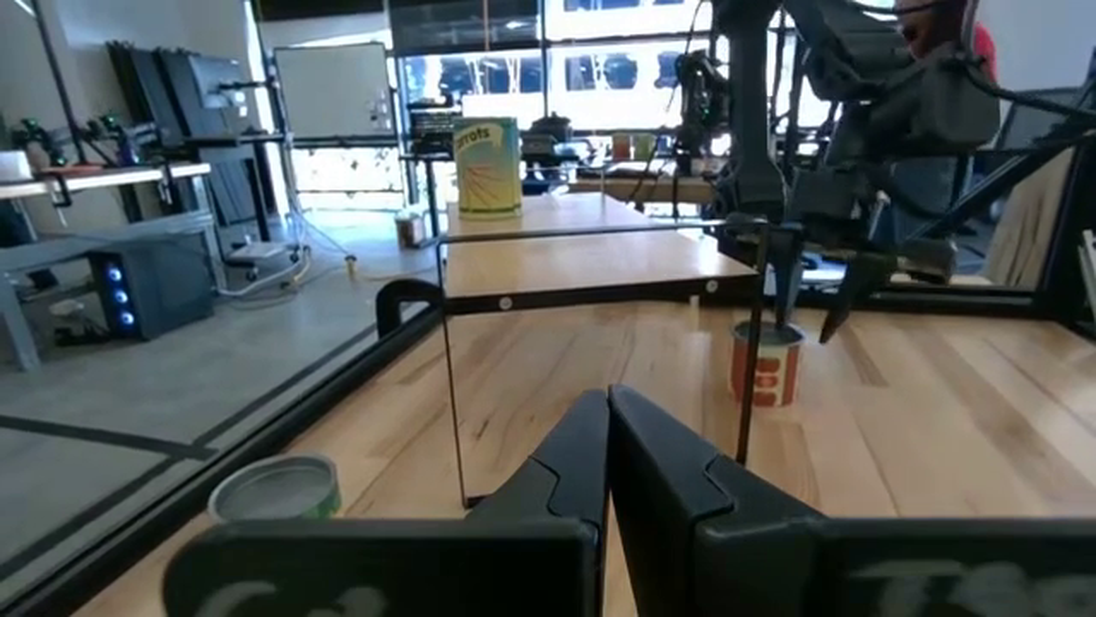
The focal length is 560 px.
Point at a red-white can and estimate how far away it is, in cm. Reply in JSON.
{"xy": [781, 340], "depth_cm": 47.5}
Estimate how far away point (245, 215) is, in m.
3.82
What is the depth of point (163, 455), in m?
1.94
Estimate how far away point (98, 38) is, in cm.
370.1
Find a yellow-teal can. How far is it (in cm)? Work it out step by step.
Location: (485, 136)
Opposite edges: (456, 169), (518, 166)
Apparent size = sqrt((518 - 456)**2 + (169 - 166)**2) = 62 px
Actual size ~ 6.0 cm
Distance = focal length * actual size / apparent size = 560 * 6.0 / 62 = 54.2 cm
